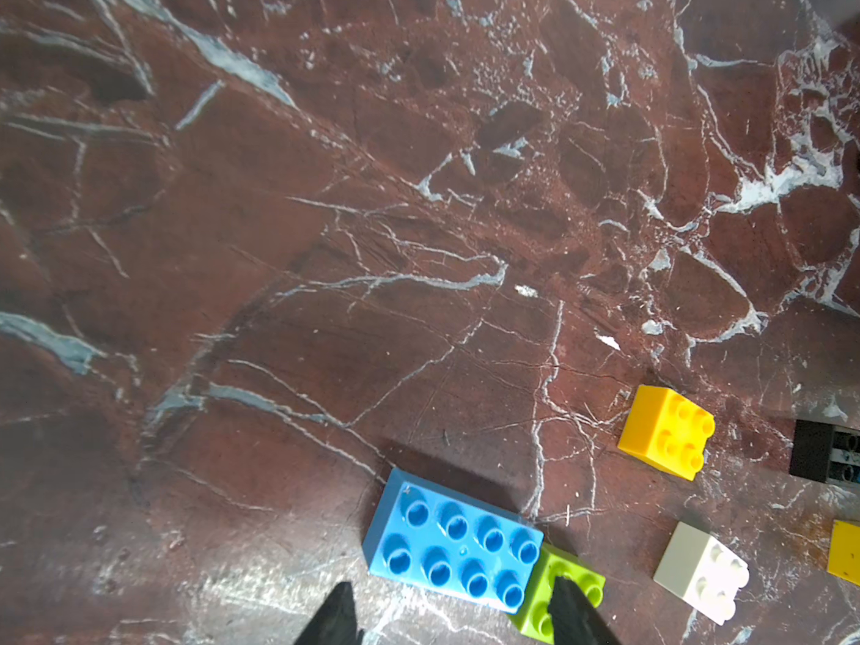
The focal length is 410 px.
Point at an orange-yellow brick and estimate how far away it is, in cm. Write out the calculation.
Position in the image: (668, 429)
Edge pixels: (655, 467), (682, 396)
Span in the image = √((682 − 655)² + (467 − 396)²) = 76 px
Physical span ≈ 3.2 cm
Depth = focal length × physical span ÷ span in the image = 410 × 3.2 ÷ 76 = 17.3 cm
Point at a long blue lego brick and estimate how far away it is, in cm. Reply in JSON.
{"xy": [444, 543], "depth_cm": 15.1}
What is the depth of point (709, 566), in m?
0.198
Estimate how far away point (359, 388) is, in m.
0.158
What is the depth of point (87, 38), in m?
0.126
